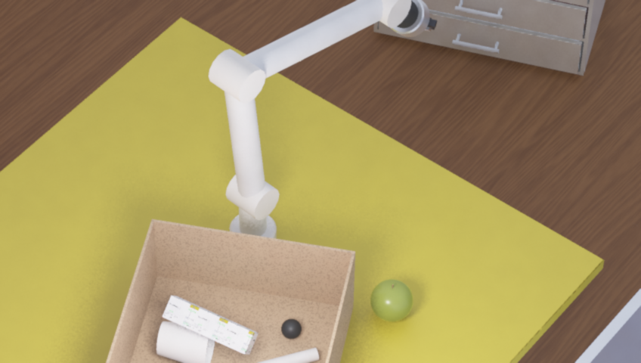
[request] Estimate depth: the spot at pixel (x=264, y=225).
[reply] 4.73 m
[request] From this vantage point, how far off is the box seen at (x=210, y=324)?
[reply] 4.46 m
[request] Of the two, the ball seen at (x=291, y=328) and the spot at pixel (x=261, y=35), which one is farther back?
[reply] the spot at pixel (x=261, y=35)
[request] What is the depth value of the spot at pixel (x=236, y=255)?
[reply] 4.61 m
[request] Along the viewing direction, how far away is the cup seen at (x=184, y=344)?
[reply] 4.51 m
